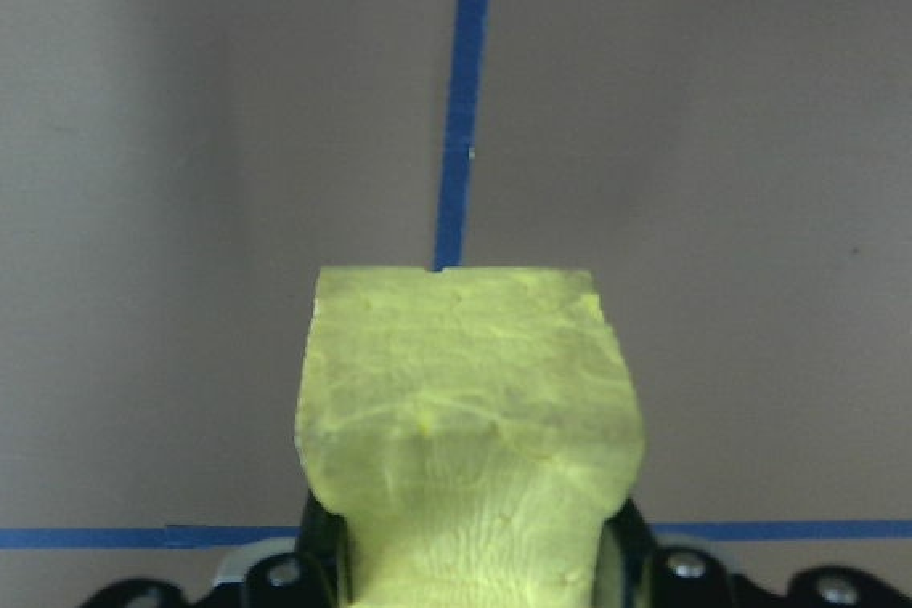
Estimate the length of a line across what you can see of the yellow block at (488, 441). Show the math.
True size: about 5.9 cm
Endpoints: (296, 441), (644, 441)
Apparent size = 644 - 296 = 348 px
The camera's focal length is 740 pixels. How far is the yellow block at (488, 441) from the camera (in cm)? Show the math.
Distance from the camera = focal length * true size / apparent size = 740 * 5.9 / 348 = 12.5 cm
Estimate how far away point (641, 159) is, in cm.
25.6
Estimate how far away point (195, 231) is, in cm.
25.4
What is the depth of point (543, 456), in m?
0.124
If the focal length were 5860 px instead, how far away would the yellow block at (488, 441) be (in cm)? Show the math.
Distance from the camera = focal length * true size / apparent size = 5860 * 5.9 / 348 = 99.4 cm
